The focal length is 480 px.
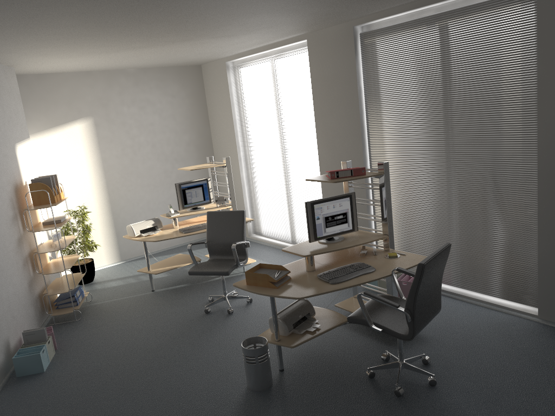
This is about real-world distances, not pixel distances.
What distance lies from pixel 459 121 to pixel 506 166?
62 cm

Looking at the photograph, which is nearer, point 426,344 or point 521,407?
point 521,407

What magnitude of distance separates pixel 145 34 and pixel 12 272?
9.09 feet

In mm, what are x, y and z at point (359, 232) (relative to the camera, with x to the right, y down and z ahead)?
(785, 237, 4627)

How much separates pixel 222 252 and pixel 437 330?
8.19ft

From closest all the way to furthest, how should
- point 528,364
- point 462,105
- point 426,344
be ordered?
1. point 528,364
2. point 426,344
3. point 462,105

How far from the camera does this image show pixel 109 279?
6.95 meters

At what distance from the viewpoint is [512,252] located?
449cm

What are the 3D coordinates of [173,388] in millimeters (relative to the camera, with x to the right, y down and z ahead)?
(-861, 1492, 3966)

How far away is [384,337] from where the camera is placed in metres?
4.39

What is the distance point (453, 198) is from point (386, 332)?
6.52ft

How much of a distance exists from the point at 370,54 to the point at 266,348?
3.39 metres

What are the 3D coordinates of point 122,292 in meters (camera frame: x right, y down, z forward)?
(-2.05, 1.12, 6.36)

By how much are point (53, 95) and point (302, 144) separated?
3.64 metres

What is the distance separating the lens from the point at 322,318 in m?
4.28

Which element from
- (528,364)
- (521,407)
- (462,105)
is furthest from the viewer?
(462,105)

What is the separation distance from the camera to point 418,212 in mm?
5267

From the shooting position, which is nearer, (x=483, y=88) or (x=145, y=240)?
(x=483, y=88)

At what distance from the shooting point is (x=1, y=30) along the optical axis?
3.76 meters

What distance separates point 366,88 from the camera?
5.47 metres

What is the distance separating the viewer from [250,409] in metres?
3.57

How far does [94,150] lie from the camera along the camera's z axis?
7309mm

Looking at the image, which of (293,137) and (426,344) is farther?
(293,137)
